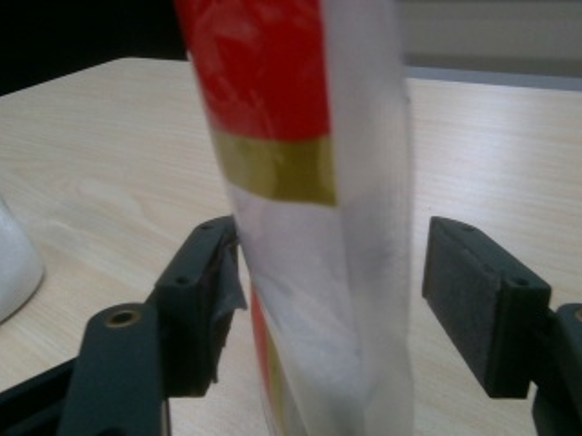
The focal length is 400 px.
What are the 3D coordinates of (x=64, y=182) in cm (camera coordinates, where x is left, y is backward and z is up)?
(19.8, -34.7, 3.1)

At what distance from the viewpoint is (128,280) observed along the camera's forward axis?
9.15 inches

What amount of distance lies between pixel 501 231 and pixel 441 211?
1.45 inches

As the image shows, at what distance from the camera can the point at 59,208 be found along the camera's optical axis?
12.33 inches

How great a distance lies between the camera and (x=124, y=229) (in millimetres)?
276

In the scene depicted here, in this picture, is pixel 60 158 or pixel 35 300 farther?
pixel 60 158

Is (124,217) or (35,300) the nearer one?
(35,300)

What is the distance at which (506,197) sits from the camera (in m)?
0.25

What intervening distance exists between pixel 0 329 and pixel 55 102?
42.2 cm

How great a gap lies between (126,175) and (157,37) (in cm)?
108.6

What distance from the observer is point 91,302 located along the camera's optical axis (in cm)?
22.1

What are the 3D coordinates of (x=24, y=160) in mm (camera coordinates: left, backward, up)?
(266, -396, 57)

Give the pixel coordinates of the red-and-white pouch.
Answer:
[311, 182]

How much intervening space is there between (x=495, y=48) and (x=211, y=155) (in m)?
1.09

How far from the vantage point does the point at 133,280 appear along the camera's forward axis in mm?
232

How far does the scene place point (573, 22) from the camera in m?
1.03

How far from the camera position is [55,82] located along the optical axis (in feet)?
2.04

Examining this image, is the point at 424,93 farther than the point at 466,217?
Yes
